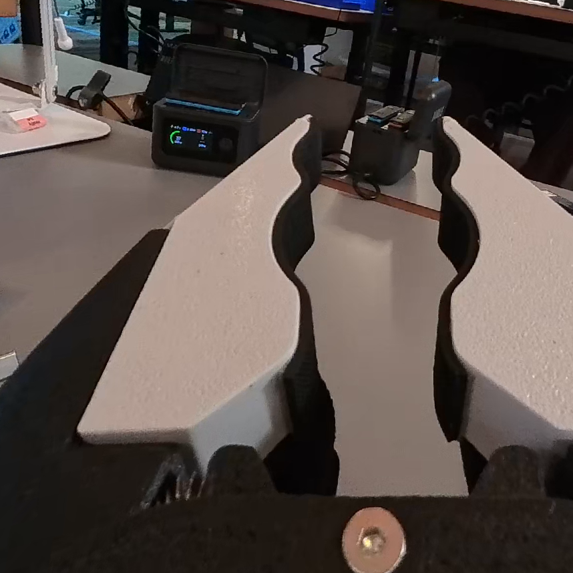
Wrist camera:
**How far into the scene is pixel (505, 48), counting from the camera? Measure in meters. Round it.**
Roughly 1.51 meters.

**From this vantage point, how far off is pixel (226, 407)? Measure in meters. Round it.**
I'd estimate 0.07 meters.

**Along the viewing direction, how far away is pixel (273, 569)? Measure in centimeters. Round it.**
Roughly 6 centimeters from the viewpoint.

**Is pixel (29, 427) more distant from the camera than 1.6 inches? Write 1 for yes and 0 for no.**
1

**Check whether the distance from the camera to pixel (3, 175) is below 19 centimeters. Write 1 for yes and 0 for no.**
0

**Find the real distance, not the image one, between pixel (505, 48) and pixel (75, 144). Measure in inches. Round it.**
My estimate is 59 inches.

